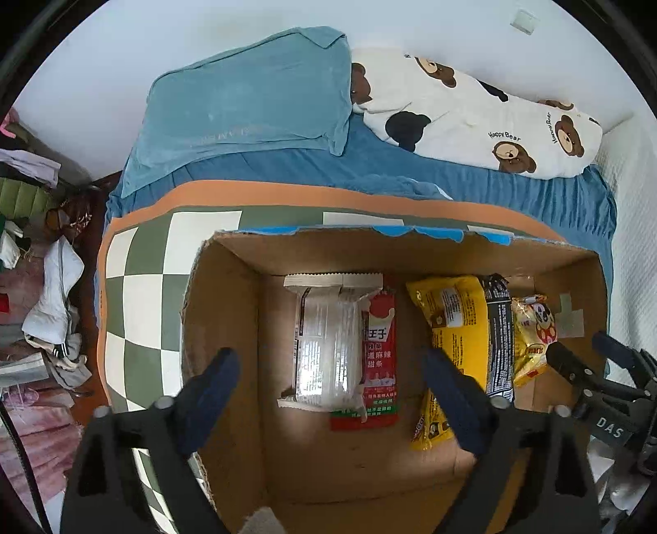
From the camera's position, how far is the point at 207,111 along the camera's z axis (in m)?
0.584

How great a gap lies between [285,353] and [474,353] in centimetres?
16.5

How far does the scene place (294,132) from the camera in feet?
2.008

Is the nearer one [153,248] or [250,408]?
[250,408]

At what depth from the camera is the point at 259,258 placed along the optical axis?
0.534ft

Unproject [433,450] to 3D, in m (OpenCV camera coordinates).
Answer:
(0.105, 0.177, 0.200)

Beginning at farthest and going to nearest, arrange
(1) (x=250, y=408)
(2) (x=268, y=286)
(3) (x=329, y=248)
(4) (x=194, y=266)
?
(2) (x=268, y=286), (1) (x=250, y=408), (3) (x=329, y=248), (4) (x=194, y=266)

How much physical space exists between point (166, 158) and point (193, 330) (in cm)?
78.5

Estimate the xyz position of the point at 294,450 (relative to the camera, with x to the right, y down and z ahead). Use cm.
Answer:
(-3.5, 16.1, 19.5)

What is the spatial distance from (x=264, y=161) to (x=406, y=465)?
71.3 centimetres

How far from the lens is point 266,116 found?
0.595 m

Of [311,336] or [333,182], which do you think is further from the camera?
[333,182]

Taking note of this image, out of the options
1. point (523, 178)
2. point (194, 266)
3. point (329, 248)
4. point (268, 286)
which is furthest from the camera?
point (523, 178)

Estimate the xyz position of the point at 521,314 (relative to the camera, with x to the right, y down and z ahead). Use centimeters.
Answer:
(18.5, 3.4, 19.3)

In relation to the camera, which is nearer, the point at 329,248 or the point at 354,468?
the point at 329,248

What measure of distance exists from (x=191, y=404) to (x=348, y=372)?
0.130 m

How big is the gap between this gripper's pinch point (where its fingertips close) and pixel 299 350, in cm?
5.9

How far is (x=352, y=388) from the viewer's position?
17.9 cm

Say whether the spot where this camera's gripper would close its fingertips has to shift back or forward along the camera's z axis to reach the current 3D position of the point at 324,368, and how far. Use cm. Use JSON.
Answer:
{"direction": "forward", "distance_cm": 4.8}

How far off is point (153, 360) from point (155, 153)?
74.6cm

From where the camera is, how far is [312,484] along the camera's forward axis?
190 mm

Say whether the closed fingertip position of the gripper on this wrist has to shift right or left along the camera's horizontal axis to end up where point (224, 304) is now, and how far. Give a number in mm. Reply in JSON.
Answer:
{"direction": "left", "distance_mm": 67}

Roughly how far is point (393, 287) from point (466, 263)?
0.067 metres

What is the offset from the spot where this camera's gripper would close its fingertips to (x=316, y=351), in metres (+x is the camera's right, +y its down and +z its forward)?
(-0.010, 0.018, 0.050)

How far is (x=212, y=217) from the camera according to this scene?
22.5cm

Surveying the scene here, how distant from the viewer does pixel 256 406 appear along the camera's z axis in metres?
0.189

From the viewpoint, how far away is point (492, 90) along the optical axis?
534 mm
